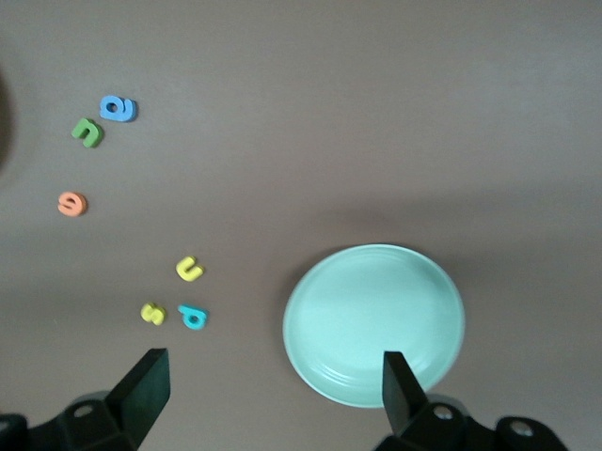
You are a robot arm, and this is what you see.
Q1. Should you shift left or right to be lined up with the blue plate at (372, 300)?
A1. right

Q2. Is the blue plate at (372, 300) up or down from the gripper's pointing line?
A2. down

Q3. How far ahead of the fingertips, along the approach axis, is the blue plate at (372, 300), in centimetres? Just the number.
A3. 24.8

